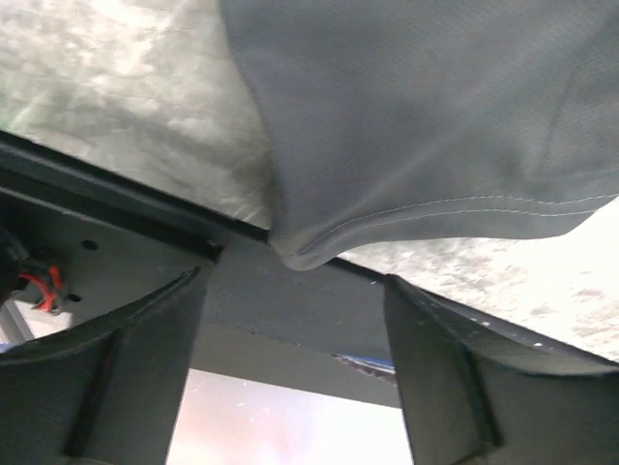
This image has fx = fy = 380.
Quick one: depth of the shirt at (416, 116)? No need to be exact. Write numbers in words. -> five inches
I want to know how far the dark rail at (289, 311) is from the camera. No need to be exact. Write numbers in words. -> eight inches
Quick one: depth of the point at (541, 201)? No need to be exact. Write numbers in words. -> six inches
